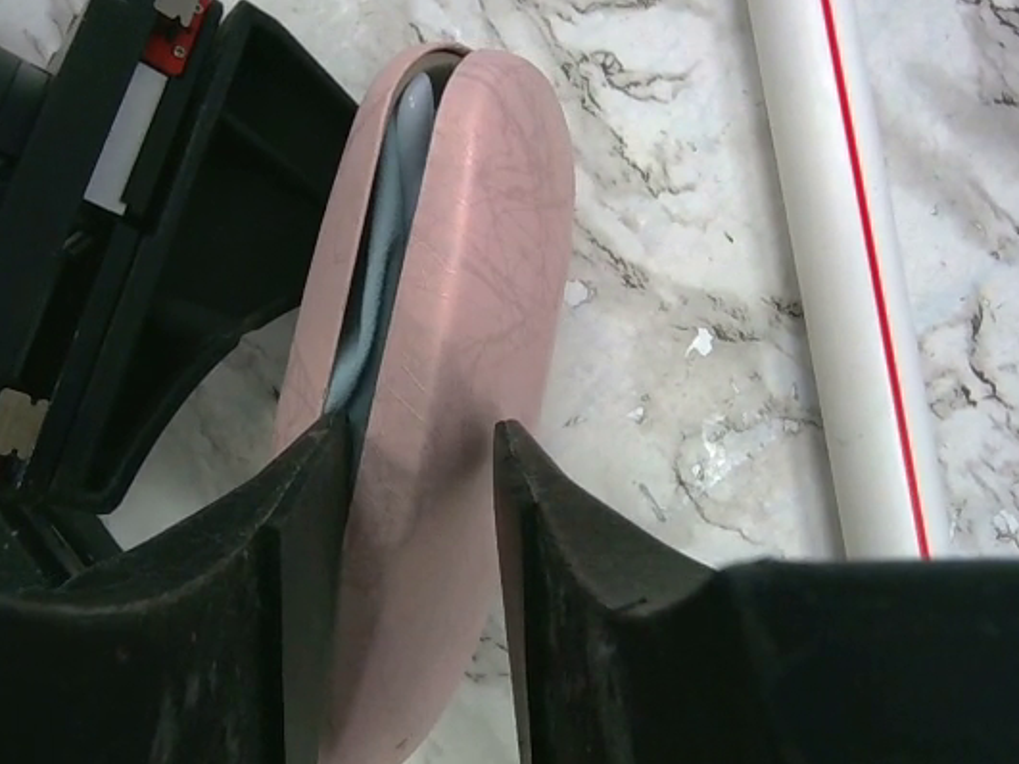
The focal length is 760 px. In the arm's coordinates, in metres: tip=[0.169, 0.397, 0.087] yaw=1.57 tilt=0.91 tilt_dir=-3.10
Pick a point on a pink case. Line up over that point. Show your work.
Pink case: pixel (476, 306)
Where the gripper would land: (417, 438)
Gap right in the image ≈ 0.012 m
Gap up in the image ≈ 0.026 m
Image right, in the arm's axes = (cos(yaw), sin(yaw)) = (cos(1.57), sin(1.57)) = (0.001, 1.000)
Image up, in the arm's axes = (-sin(yaw), cos(yaw)) = (-1.000, 0.001)
Move = gap right × image right + gap up × image up = 0.012 × (0.001, 1.000) + 0.026 × (-1.000, 0.001) = (-0.026, 0.012) m
Goal = tip + move = (0.169, 0.397) + (-0.026, 0.012) = (0.143, 0.409) m
Distance to move = √((-0.026)² + 0.012²) = 0.029 m
Lined up already (within 0.02 m)? 0.029 ≥ 0.02, so no
